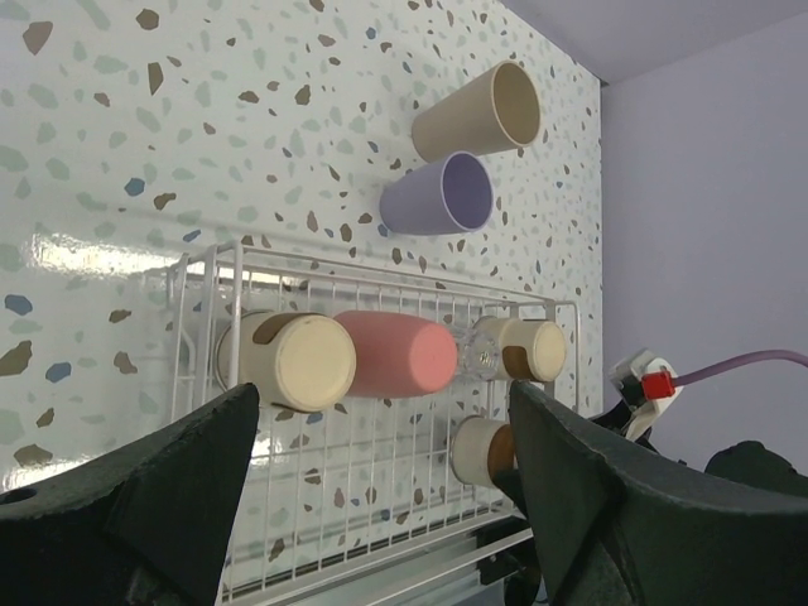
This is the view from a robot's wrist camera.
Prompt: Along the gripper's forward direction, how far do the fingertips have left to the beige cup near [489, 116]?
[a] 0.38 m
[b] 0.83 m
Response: a

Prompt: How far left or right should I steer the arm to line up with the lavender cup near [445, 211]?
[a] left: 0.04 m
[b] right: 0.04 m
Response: b

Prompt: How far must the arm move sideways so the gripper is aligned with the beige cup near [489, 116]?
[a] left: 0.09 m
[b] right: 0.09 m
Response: b

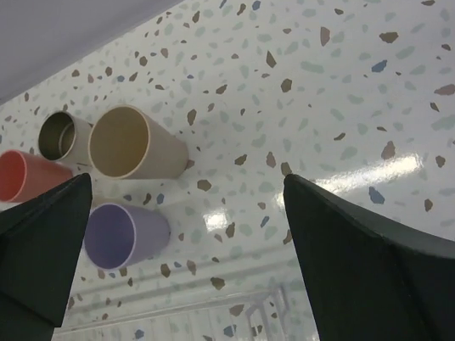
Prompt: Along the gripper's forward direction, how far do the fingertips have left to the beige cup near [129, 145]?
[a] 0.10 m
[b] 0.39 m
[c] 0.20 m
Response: c

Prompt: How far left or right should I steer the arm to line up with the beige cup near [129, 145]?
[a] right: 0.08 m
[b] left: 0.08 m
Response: b

